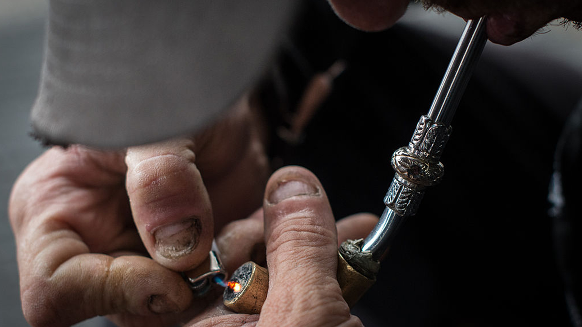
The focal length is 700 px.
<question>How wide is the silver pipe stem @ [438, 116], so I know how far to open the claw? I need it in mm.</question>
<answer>11 mm.</answer>
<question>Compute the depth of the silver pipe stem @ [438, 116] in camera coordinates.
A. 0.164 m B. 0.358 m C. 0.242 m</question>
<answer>C</answer>
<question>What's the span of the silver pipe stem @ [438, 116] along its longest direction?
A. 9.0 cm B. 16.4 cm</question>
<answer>A</answer>
